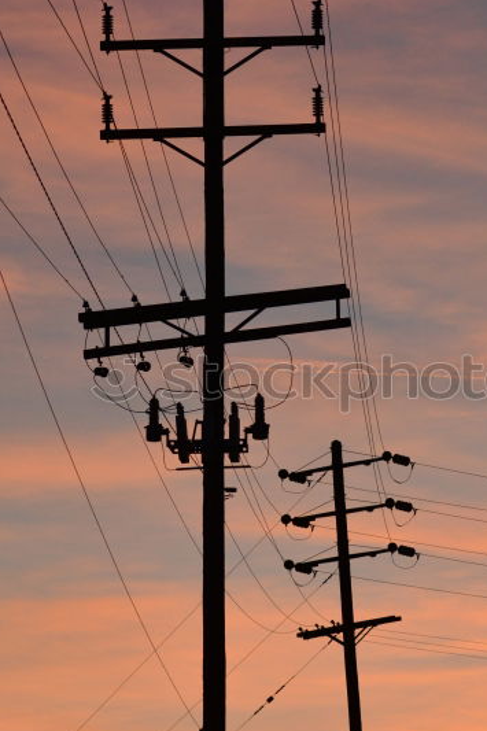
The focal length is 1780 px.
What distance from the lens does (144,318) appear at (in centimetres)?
2585

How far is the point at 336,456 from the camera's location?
4252cm

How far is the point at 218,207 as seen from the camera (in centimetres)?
2574

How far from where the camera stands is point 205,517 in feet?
79.2

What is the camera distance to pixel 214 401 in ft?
82.3

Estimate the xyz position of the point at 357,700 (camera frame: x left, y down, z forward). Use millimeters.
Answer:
(-2556, 7523, 39880)

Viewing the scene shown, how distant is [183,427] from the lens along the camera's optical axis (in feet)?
83.6

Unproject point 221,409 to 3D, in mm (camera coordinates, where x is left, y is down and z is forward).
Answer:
(308, 618, 25129)

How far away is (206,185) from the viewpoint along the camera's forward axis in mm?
25940

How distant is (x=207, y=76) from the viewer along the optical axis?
87.4 feet

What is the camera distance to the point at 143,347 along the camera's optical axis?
2596 centimetres

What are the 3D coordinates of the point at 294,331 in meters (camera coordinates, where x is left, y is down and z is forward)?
(-0.74, -0.50, 26.09)
